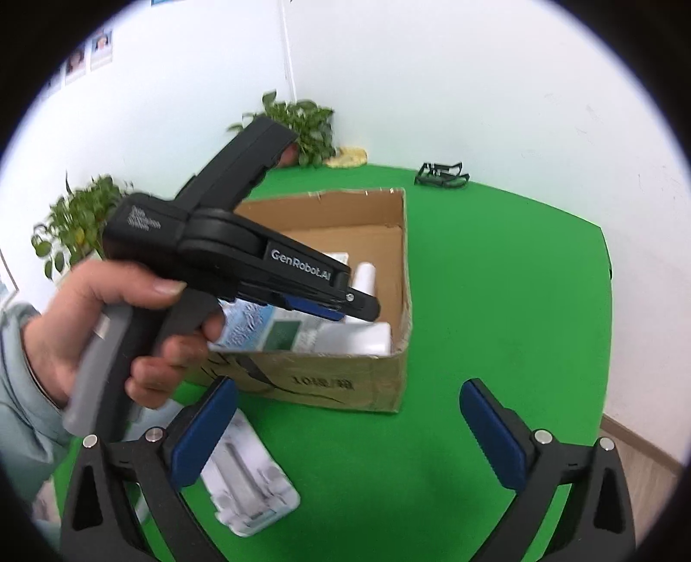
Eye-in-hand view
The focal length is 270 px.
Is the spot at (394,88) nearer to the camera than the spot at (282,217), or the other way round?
the spot at (282,217)

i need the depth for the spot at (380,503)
15.2 centimetres

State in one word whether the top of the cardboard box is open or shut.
Open

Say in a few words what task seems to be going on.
Handling items in a cardboard box with hand-held grippers

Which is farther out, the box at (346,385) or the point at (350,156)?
the point at (350,156)

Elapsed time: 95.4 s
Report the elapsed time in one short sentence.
The elapsed time is 95.4 s.

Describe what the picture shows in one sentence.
A hand holds a black and grey gripper device over a cardboard box of items on a green table, with potted plants by a white wall behind and two blue-padded gripper jaws in the foreground.

